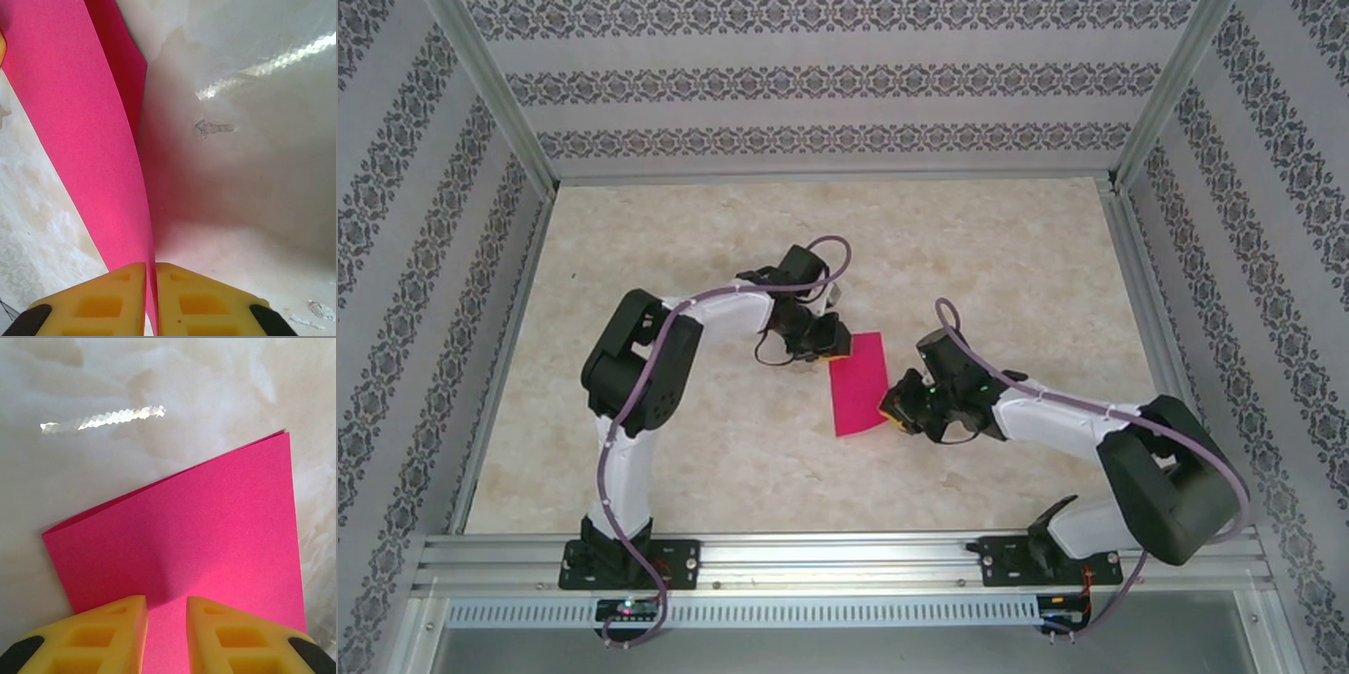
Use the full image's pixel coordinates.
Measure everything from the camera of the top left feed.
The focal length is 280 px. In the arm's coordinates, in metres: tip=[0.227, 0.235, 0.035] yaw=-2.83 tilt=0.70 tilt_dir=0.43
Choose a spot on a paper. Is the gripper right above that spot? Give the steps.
Paper: at (87, 126)
Where the gripper would land: (193, 232)
Error right in the image: about -0.056 m
Error up in the image: about 0.033 m
Image right, in the arm's axes = (cos(yaw), sin(yaw)) = (cos(-2.83), sin(-2.83)) = (-0.952, -0.307)
Image up, in the arm's axes = (-sin(yaw), cos(yaw)) = (0.307, -0.952)
Move = error right * image right + error up * image up = -0.056 * (-0.952, -0.307) + 0.033 * (0.307, -0.952) = (0.063, -0.014) m
Target = tip + move = (0.227, 0.235) + (0.063, -0.014) = (0.290, 0.221) m
Length of the move = sqrt(0.063^2 + (-0.014)^2) = 0.065 m
Lined up (within 0.02 m)? 0.065 >= 0.02, so no
